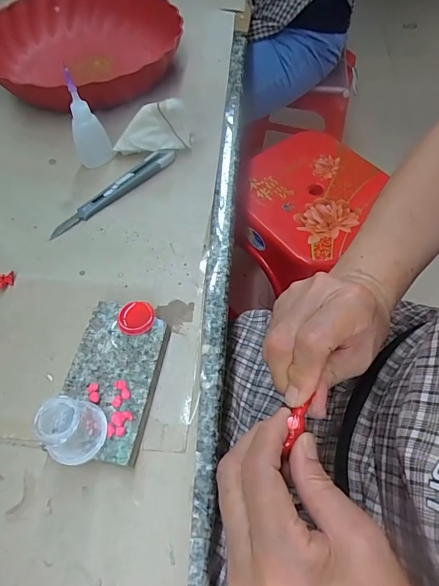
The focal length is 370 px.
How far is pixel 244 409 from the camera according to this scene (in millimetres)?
400

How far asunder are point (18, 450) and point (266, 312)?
303 mm

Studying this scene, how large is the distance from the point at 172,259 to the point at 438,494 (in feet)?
0.824

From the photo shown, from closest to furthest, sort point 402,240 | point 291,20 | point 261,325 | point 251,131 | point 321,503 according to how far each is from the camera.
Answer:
1. point 321,503
2. point 402,240
3. point 261,325
4. point 291,20
5. point 251,131

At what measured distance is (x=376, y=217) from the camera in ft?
1.025

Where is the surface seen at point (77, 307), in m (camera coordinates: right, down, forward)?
(-0.119, 0.012, 0.314)

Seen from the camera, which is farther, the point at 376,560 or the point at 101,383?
the point at 101,383

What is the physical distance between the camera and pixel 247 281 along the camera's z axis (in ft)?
4.014

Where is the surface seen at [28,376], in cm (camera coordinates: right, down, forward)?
(-14.6, 6.4, 28.5)

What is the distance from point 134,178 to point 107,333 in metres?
0.177

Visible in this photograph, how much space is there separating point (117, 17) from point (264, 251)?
1.406 feet

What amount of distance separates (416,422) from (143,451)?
173 mm

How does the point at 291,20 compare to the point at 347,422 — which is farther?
the point at 291,20

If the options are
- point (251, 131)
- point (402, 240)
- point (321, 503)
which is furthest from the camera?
point (251, 131)

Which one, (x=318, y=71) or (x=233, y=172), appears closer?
(x=233, y=172)

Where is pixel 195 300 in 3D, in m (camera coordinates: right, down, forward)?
(-0.020, 0.006, 0.316)

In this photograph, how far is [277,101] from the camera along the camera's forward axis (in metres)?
0.925

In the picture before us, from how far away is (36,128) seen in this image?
17.39 inches

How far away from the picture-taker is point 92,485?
24.7 centimetres

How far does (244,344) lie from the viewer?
43.9 centimetres

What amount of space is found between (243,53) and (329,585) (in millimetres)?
589

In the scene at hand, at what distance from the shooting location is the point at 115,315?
0.290m

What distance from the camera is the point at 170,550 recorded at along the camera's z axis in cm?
22.8
